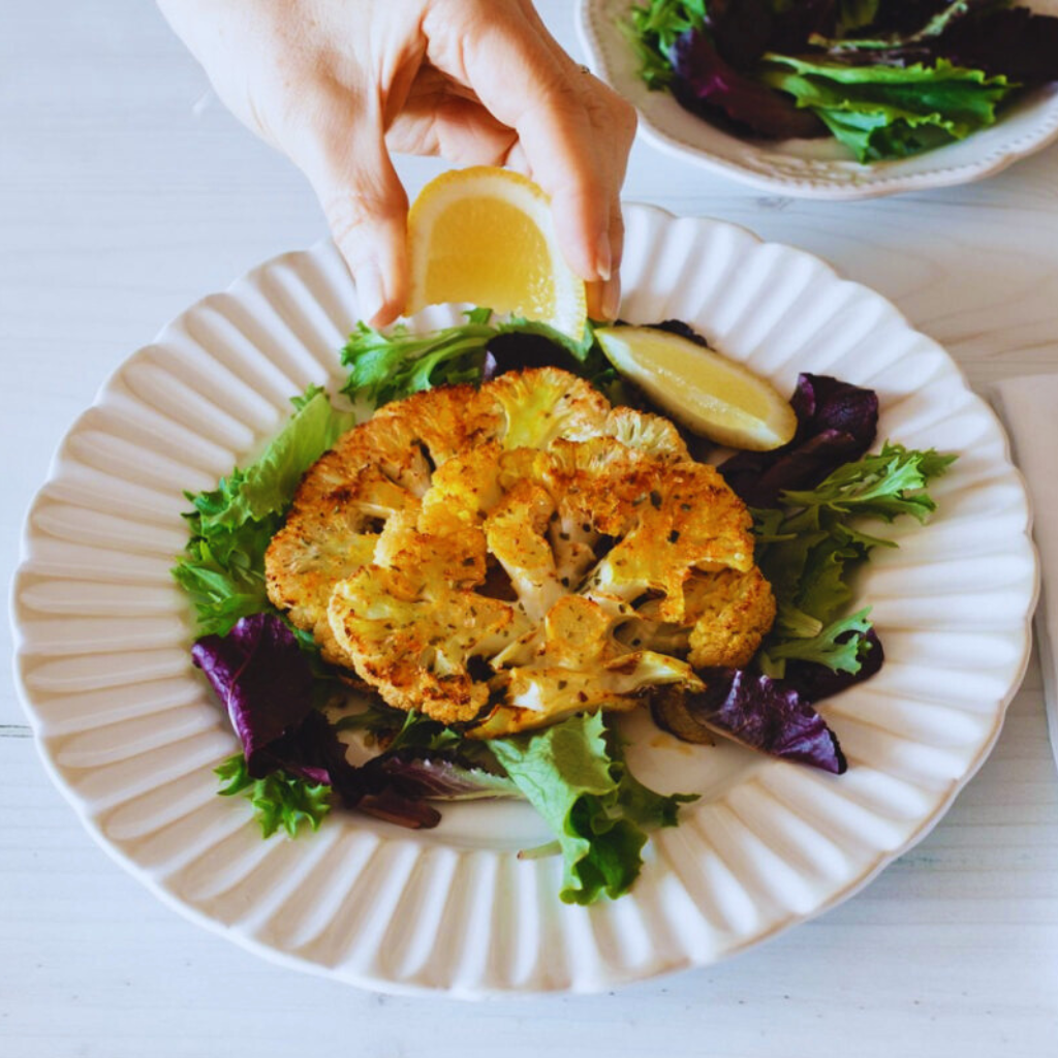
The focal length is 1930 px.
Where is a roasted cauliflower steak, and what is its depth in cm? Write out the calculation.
Location: (520, 558)
Edges: (274, 540), (760, 574)
Size in pixels = √((760 - 274)² + (574 - 540)²) = 487 px
Physical size ≈ 13.6 cm
Depth = focal length × physical size / size in pixels = 1930 × 13.6 / 487 = 53.9 cm
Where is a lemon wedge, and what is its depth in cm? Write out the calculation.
Location: (702, 386)
Edges: (598, 329), (790, 437)
Size in pixels = √((790 - 598)² + (437 - 329)²) = 220 px
Physical size ≈ 6.7 cm
Depth = focal length × physical size / size in pixels = 1930 × 6.7 / 220 = 58.8 cm
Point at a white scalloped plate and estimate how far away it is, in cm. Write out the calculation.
Location: (472, 866)
Edges: (20, 680), (1027, 628)
Size in pixels = √((1027 - 20)² + (680 - 628)²) = 1008 px
Physical size ≈ 27.2 cm
Depth = focal length × physical size / size in pixels = 1930 × 27.2 / 1008 = 52.1 cm
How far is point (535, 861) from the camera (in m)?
0.498
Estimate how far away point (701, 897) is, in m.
0.481
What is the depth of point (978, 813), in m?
0.518
